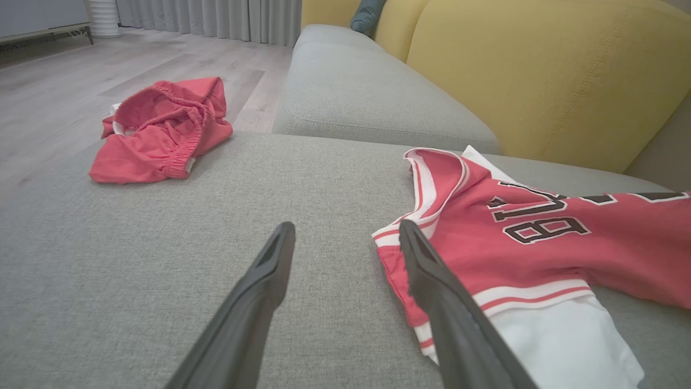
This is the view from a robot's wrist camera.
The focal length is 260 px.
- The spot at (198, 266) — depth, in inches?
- 7.4 inches
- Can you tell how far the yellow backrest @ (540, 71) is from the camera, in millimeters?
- 605 millimeters
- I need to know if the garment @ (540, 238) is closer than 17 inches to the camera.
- yes
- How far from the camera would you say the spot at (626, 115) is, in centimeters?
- 54.6 centimeters
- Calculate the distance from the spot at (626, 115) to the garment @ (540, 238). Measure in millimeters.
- 583 millimeters
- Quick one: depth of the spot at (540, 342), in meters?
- 0.171 meters
